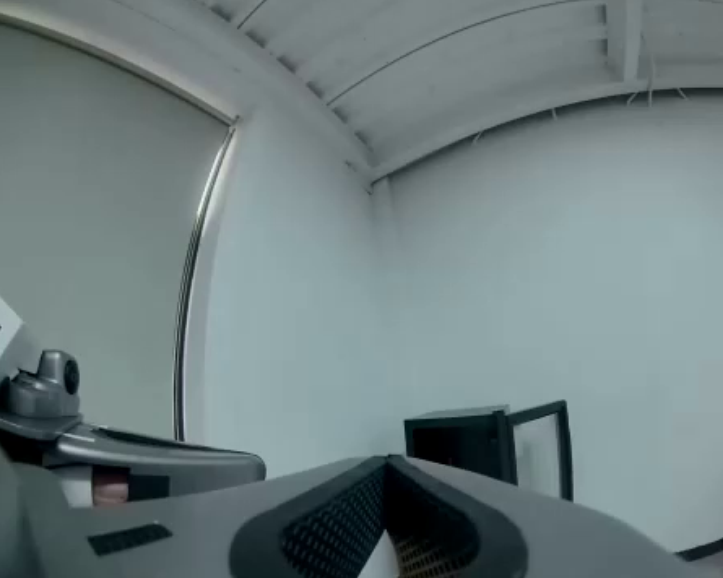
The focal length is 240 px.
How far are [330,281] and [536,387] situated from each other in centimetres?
111.8

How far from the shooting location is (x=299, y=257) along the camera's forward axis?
1099 millimetres

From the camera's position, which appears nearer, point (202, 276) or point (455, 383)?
point (202, 276)

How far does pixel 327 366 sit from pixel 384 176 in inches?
58.60

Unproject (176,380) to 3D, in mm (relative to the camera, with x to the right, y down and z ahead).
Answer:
(-590, 260, 647)

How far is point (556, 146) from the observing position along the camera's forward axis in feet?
3.968

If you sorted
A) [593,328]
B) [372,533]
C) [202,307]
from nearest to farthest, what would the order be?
[372,533]
[202,307]
[593,328]

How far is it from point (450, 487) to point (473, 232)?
1503 millimetres

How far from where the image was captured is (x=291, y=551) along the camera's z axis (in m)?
0.039

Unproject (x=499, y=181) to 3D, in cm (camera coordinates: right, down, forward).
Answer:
(83.4, -70.7, 137.5)

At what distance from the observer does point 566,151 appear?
116.4 cm

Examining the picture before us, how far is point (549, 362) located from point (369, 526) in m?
1.232

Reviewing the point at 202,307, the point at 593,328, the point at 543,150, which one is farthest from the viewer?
the point at 543,150

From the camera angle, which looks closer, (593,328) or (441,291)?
(593,328)

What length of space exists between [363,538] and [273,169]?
132.0 centimetres

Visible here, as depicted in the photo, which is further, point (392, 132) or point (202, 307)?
point (392, 132)

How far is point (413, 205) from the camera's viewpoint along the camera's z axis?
1703 millimetres

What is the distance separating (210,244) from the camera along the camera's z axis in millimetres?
813

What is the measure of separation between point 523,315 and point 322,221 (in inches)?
44.70

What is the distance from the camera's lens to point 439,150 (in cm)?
173.9

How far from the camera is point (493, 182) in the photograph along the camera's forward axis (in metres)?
1.397

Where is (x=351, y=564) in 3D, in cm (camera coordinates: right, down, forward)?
(-0.7, 9.5, 5.3)

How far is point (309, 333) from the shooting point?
1.000 metres
